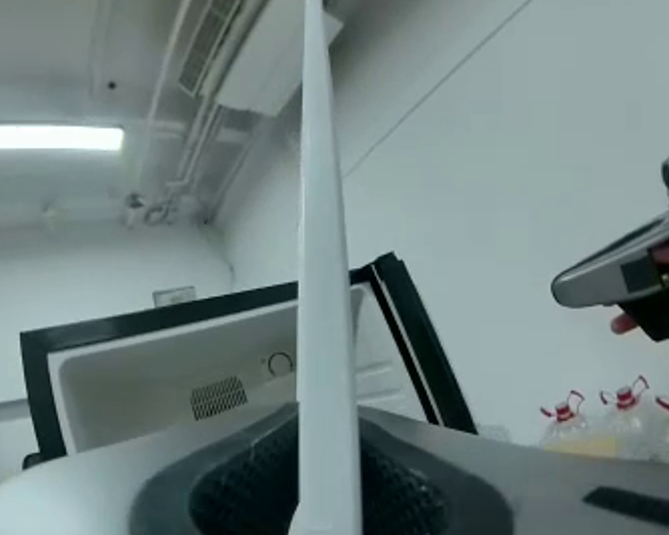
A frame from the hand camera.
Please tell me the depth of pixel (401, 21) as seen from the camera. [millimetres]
The camera is 1590 millimetres from pixel (401, 21).
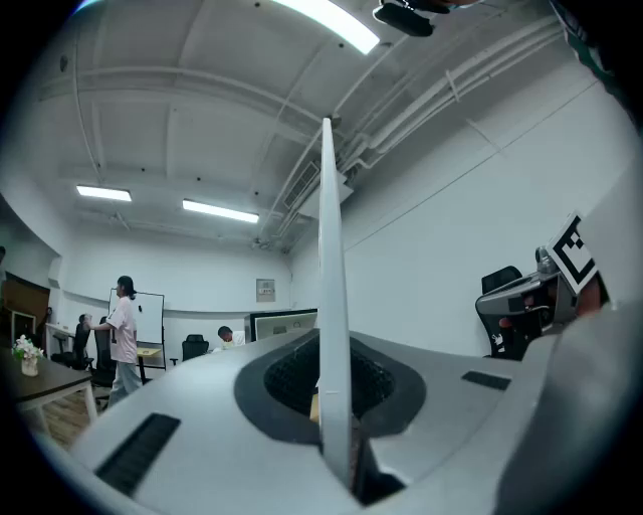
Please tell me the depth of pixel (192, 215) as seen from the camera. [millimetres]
The camera is 2475 millimetres from pixel (192, 215).
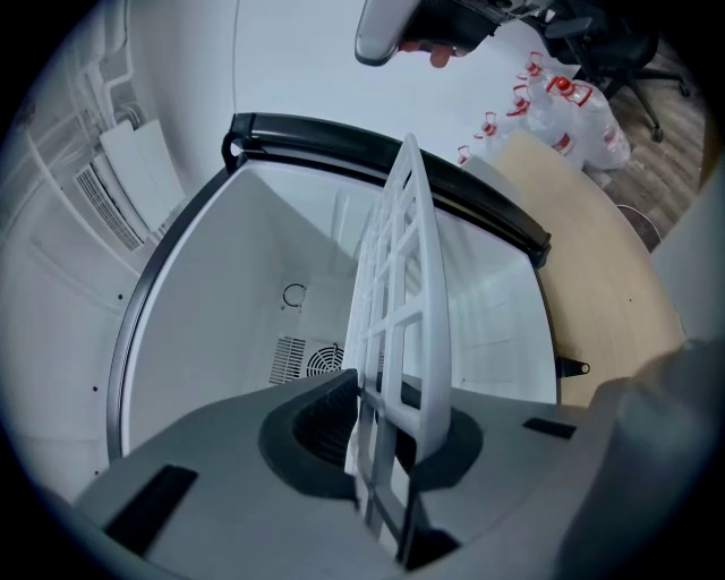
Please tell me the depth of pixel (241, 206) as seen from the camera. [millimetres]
The camera is 152 millimetres from pixel (241, 206).
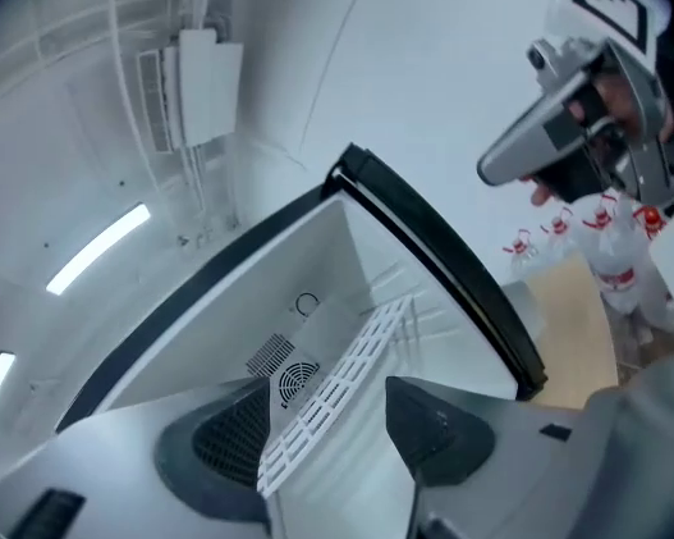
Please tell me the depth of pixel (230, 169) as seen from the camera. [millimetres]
The camera is 2256 millimetres from pixel (230, 169).
